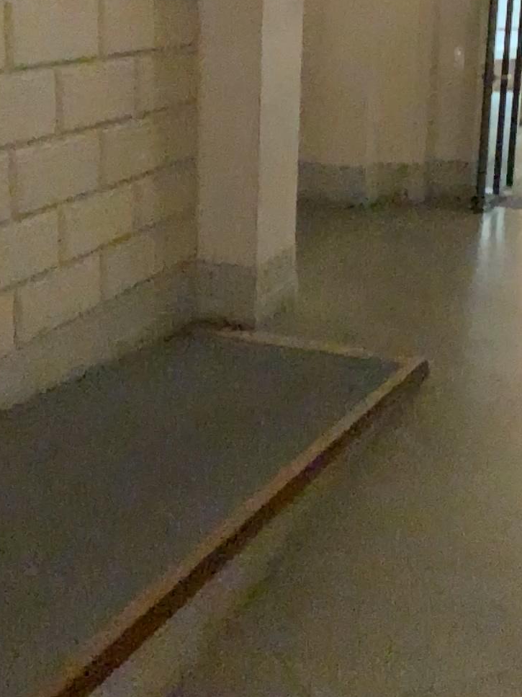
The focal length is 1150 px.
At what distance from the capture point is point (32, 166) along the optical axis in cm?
441

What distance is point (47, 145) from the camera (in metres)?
4.49

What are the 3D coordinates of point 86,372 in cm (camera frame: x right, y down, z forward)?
(-74, 10, 491)

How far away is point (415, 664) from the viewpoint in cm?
327

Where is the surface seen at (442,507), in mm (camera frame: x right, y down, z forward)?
(641, 556, 4141)

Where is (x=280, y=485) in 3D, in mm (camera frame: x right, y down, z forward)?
(65, 455, 3924)

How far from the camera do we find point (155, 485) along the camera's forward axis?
380 centimetres

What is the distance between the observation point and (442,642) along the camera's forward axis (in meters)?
3.37

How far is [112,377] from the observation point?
487 centimetres

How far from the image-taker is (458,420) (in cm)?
484

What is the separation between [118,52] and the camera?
488 cm

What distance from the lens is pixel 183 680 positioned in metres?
3.15
